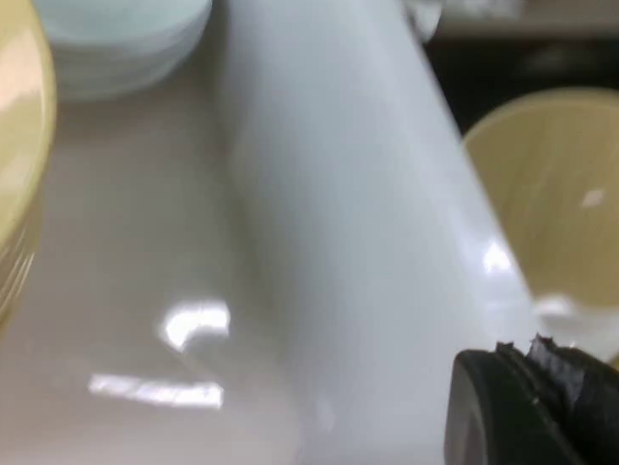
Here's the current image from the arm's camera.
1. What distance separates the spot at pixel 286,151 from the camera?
33.2 centimetres
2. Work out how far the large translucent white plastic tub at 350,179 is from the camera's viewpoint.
29.4 centimetres
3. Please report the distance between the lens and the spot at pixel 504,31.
41.2 centimetres
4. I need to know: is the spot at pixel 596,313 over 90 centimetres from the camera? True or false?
False
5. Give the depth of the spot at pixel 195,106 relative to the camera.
40.9 centimetres
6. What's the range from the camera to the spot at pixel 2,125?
20.9 centimetres
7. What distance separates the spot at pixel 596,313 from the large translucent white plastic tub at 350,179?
19.2 centimetres
